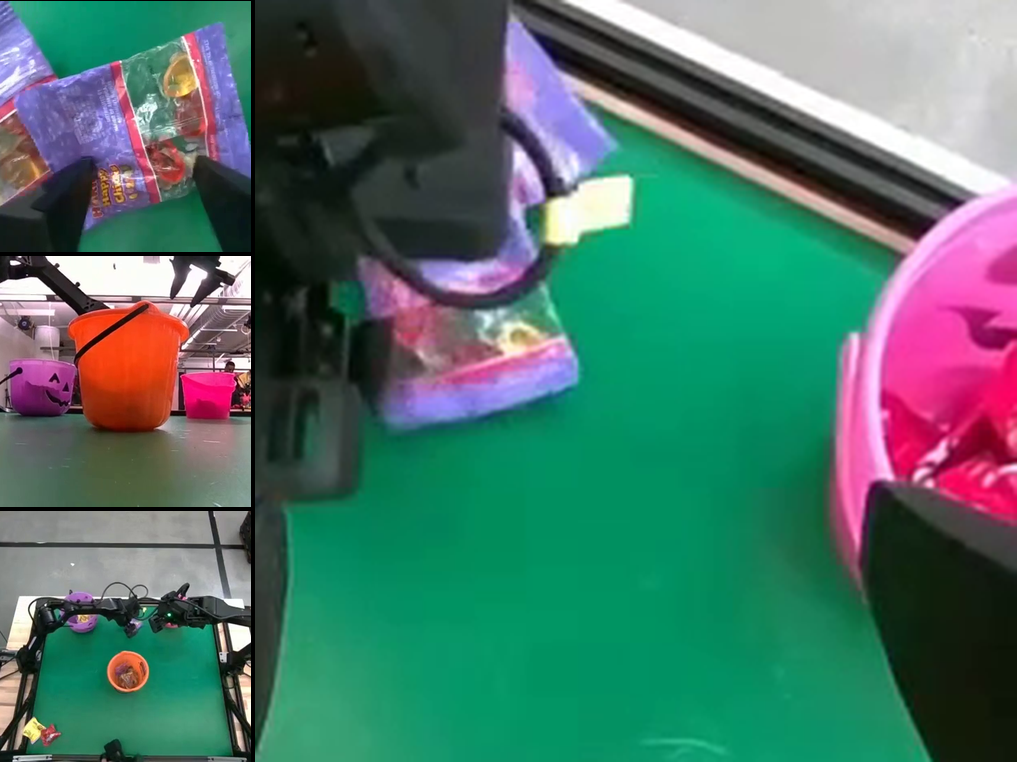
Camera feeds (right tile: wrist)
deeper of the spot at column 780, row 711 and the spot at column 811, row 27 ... the spot at column 811, row 27
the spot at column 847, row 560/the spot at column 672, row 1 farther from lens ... the spot at column 672, row 1
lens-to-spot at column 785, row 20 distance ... 1.50 m
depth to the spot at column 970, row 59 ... 1.50 m
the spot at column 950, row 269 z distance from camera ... 0.33 m
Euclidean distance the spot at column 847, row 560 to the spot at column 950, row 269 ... 0.11 m
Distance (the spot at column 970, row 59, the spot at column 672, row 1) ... 0.41 m
